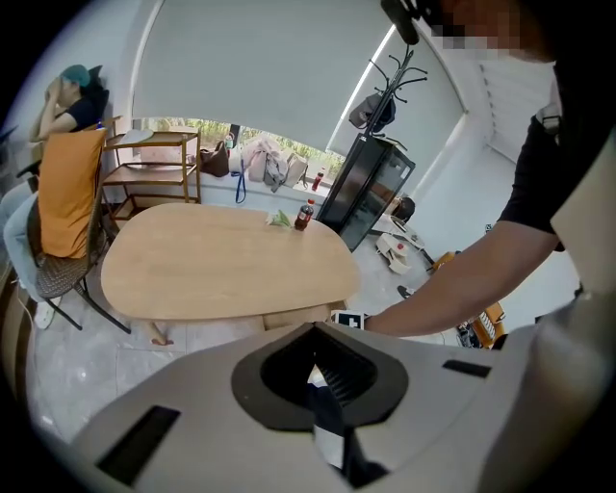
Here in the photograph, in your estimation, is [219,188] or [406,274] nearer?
[219,188]

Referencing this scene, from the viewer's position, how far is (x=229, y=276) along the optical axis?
392 mm

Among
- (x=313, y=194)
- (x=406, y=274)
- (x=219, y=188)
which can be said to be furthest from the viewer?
(x=406, y=274)

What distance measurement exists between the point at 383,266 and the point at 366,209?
2.831ft

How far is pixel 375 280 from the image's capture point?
1415 millimetres

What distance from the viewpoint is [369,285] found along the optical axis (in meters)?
1.325

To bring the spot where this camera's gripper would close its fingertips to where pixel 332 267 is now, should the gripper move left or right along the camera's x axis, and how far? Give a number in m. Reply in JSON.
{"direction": "right", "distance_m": 0.085}

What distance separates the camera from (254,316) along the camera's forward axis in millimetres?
383

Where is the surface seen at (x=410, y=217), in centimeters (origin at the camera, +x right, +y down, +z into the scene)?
(157.2, -49.2, 199.6)

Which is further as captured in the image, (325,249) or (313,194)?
(313,194)

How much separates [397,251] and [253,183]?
1770mm

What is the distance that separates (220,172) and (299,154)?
0.830 metres

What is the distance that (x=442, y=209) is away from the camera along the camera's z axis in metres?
2.263

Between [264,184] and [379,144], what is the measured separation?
92.3cm

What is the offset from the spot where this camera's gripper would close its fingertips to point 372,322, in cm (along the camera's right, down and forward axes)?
(13.8, 11.9, 19.3)

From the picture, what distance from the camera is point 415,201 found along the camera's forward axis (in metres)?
2.028

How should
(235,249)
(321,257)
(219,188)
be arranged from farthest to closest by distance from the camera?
(219,188), (321,257), (235,249)

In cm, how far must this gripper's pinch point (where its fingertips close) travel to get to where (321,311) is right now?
49.6

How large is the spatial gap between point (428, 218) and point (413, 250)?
71.6 centimetres

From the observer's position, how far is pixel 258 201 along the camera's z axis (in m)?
1.205

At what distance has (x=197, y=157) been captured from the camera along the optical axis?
0.705 m

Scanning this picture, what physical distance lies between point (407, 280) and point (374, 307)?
2.845 ft

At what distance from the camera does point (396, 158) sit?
856 millimetres

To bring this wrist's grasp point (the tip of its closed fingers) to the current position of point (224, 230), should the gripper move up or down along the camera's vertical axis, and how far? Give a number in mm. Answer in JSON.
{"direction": "up", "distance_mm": 121}

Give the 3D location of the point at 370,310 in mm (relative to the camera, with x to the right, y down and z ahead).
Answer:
(499, 522, 1112)

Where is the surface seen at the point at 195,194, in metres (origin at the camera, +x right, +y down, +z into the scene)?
(-0.874, -0.416, 0.903)

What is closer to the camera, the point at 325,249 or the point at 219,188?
the point at 325,249
